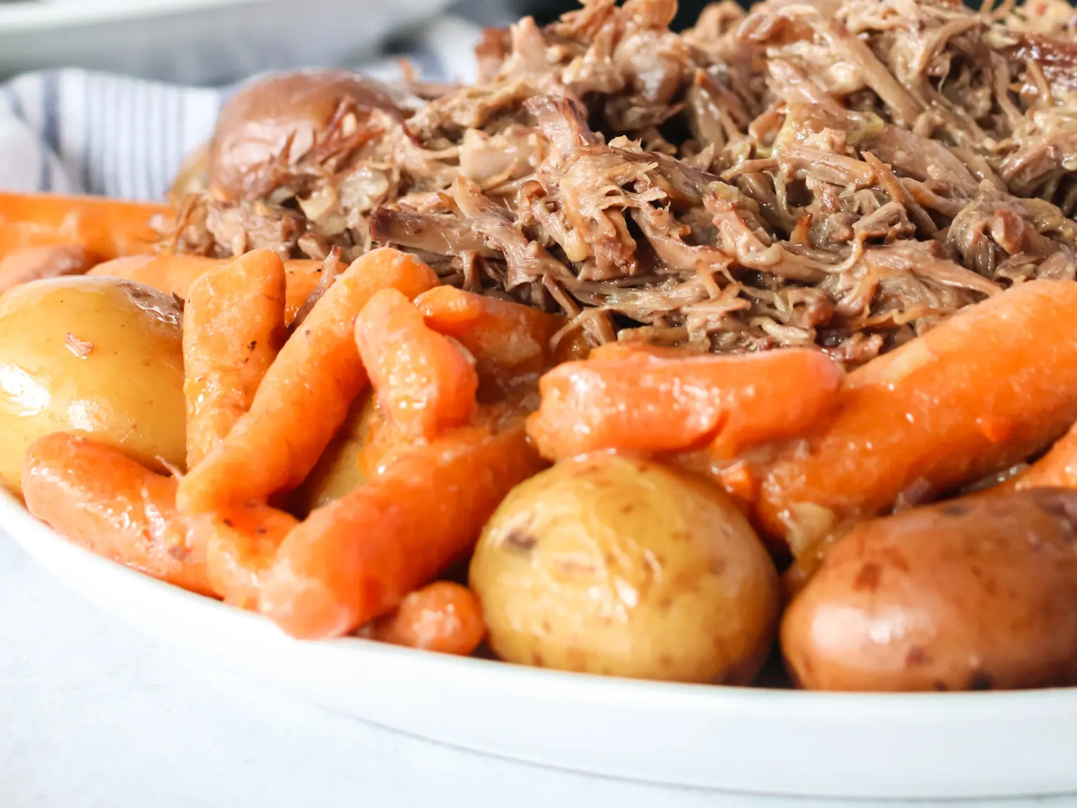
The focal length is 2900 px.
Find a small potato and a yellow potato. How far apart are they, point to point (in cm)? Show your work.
Small potato: pixel (975, 598), depth ≈ 39.2 cm
Yellow potato: pixel (626, 573), depth ≈ 40.2 cm
Difference in the image plane ≈ 4.7 cm
Depth difference = 40.2 − 39.2 = 1.0 cm
Straight-line distance = √(difference in the image plane² + depth difference²) = √(4.7² + 1.0²) = 4.8 cm
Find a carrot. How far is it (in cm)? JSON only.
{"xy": [955, 402], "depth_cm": 43.4}
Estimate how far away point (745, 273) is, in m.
0.466
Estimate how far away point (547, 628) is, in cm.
40.4
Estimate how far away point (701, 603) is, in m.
0.400
